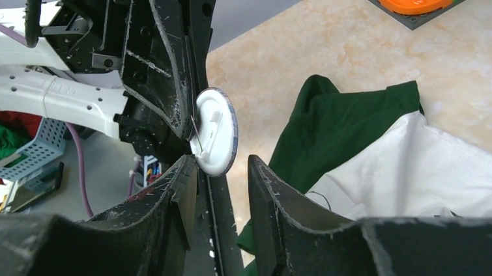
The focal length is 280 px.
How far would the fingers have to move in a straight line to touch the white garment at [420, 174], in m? 0.293 metres
